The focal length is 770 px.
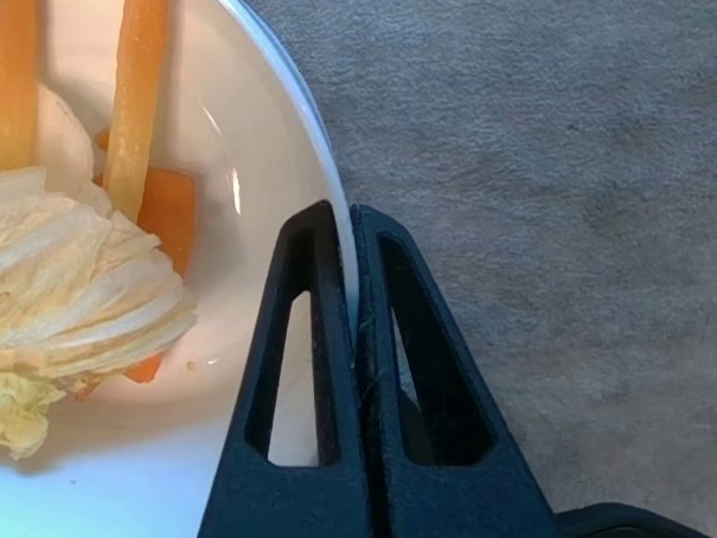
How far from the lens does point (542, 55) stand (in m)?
0.754

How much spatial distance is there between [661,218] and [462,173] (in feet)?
0.674

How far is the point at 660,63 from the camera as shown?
755mm

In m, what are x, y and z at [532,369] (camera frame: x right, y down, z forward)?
(0.189, 0.110, 0.865)

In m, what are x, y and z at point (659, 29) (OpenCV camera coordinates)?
(0.281, -0.226, 0.745)

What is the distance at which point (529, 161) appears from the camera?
790mm

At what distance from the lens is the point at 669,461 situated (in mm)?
893

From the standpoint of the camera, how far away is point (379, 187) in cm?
80.0

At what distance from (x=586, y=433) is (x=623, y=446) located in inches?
1.76

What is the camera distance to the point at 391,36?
745 mm

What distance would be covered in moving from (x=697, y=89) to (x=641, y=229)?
145 millimetres

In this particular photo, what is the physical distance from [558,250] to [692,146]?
16.1cm

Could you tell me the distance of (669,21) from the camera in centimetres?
74.2

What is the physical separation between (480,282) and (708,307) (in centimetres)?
23.5

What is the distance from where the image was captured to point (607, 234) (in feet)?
2.668

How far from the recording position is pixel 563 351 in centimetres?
85.7

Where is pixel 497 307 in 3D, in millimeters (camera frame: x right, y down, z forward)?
(147, 41, 843)

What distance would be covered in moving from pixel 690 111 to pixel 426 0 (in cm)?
27.8
